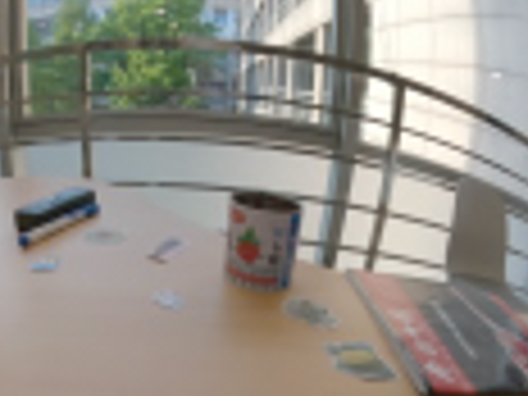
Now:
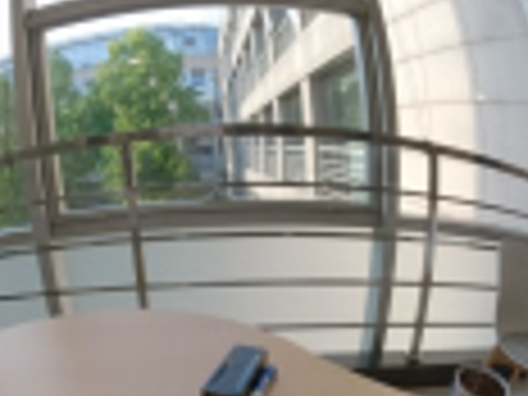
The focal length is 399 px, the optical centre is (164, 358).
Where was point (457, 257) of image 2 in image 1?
[415, 190]
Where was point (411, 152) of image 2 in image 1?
[376, 82]
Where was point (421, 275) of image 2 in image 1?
[376, 202]
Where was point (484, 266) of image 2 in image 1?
[453, 209]
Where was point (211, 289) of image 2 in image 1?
[157, 190]
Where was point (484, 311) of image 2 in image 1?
[449, 256]
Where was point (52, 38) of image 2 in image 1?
out of view
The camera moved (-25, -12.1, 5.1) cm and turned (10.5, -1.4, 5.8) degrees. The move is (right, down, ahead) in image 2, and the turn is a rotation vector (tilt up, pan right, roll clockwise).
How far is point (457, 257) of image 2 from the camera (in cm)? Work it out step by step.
Same point in image 1: (415, 190)
Lens distortion: too large to triangulate
Estimated depth ≈ 146.2 cm
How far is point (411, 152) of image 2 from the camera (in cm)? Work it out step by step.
Same point in image 1: (376, 82)
Lens distortion: too large to triangulate
Estimated depth ≈ 128.4 cm
